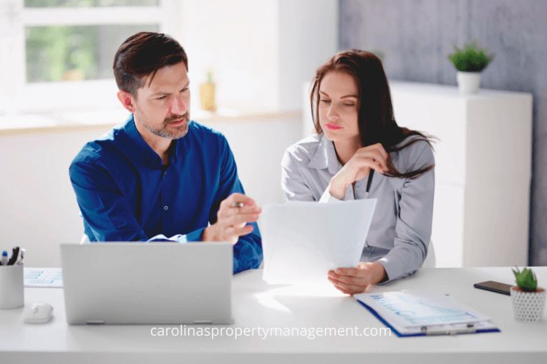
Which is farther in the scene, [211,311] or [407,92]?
[407,92]

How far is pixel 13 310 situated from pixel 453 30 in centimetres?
429

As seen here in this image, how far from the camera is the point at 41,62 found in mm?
8485

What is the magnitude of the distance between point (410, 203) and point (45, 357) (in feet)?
5.15

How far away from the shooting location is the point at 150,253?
3245 mm

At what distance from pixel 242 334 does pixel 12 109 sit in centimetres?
528

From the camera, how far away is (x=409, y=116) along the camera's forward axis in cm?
719

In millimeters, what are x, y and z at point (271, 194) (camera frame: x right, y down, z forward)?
(-13, 69, 8467)

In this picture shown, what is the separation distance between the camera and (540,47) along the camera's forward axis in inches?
262

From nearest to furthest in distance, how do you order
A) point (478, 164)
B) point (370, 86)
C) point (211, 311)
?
point (211, 311) → point (370, 86) → point (478, 164)

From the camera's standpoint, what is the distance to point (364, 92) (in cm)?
452

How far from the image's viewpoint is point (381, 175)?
453 cm

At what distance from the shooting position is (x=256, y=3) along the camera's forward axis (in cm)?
860

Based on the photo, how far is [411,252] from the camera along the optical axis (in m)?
4.15

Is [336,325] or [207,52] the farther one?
[207,52]

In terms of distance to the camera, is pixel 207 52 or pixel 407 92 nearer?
pixel 407 92

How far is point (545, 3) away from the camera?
657 cm

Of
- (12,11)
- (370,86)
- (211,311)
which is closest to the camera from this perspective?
(211,311)

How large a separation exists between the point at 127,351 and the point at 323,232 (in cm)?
71

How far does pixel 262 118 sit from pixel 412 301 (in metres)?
4.74

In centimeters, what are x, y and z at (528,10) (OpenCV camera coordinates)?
(117, -79, 673)

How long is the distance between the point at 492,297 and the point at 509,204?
10.1 ft

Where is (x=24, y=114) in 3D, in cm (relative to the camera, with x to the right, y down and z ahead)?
(-141, -38, 833)
